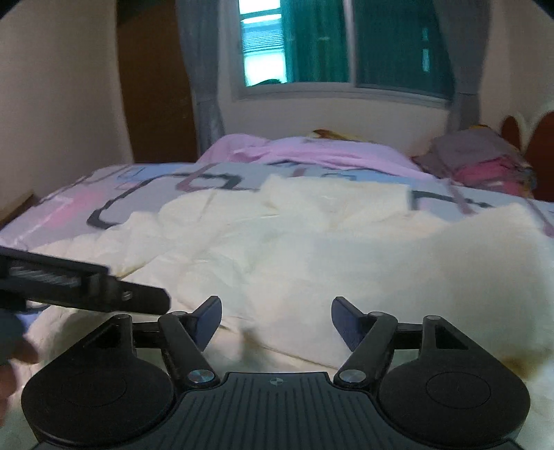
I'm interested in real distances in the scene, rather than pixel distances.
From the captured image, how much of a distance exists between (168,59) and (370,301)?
2.162 meters

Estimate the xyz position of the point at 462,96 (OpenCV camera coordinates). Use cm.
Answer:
(119.0, -92.9, 115.6)

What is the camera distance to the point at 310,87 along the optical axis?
151.6 centimetres

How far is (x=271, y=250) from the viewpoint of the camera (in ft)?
0.880

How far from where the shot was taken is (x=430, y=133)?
1.420 metres

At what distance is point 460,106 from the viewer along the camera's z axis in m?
1.198

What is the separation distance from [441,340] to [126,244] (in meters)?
0.333

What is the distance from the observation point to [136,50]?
1.506 m

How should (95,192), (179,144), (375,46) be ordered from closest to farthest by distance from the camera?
(95,192), (375,46), (179,144)

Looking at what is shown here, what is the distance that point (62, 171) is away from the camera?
1478 mm

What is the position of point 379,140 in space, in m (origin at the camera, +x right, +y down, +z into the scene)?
(0.678, -0.669, 1.549)

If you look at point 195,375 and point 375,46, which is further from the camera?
point 375,46

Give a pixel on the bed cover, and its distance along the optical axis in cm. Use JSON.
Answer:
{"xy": [103, 193], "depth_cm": 51.8}

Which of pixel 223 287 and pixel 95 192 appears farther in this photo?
pixel 95 192

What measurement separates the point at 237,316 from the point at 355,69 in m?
1.786

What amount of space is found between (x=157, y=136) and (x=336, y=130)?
146.8 cm

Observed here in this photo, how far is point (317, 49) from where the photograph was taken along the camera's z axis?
4.563 ft

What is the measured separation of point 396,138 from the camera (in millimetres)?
1510

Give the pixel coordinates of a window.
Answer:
(346, 45)

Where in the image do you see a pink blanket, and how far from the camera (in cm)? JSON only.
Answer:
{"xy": [311, 148], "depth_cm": 71.1}
